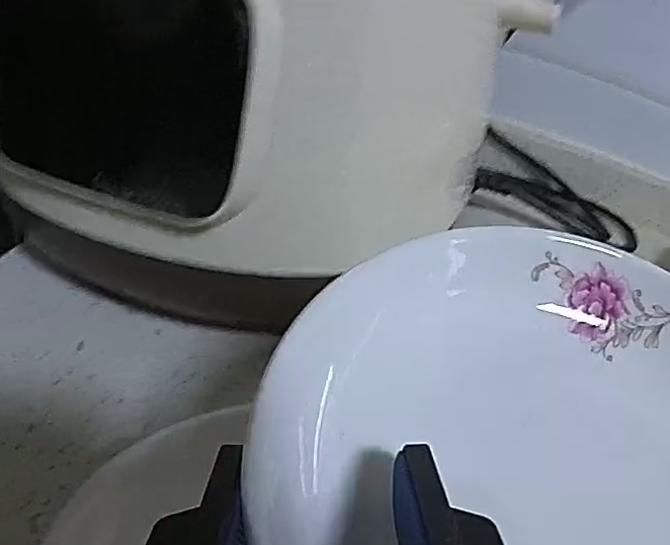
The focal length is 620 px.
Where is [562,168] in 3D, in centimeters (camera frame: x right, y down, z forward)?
(17.4, -8.0, 45.4)

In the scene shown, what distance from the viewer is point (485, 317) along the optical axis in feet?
0.535

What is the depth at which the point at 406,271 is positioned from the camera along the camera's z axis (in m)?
0.162

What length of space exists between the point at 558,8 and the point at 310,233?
0.459ft

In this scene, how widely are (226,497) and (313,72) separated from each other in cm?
13.3

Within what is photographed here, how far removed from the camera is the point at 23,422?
191 mm

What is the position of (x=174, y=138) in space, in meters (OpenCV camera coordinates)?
(-0.050, -0.042, 0.188)

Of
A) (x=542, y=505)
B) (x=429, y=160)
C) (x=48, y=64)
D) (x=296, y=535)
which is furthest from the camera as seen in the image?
(x=429, y=160)

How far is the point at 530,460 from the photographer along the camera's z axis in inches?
5.62

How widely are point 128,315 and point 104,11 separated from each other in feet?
0.414

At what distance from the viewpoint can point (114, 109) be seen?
7.44 inches

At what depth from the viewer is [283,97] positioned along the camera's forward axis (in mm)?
186

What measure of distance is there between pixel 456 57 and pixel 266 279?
0.108m

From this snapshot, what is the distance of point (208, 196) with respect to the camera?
195mm

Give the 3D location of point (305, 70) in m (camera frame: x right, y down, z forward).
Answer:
(-0.009, -0.062, 0.184)

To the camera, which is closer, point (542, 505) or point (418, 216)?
point (542, 505)

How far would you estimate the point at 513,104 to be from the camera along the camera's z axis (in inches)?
17.89

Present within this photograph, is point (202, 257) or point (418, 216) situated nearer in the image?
point (202, 257)

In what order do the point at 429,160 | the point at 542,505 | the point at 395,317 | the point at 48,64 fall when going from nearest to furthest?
the point at 542,505 < the point at 395,317 < the point at 48,64 < the point at 429,160

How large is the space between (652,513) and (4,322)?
24.0cm

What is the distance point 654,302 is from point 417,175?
10.3cm

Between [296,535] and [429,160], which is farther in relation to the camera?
[429,160]

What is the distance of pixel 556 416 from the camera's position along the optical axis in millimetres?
152
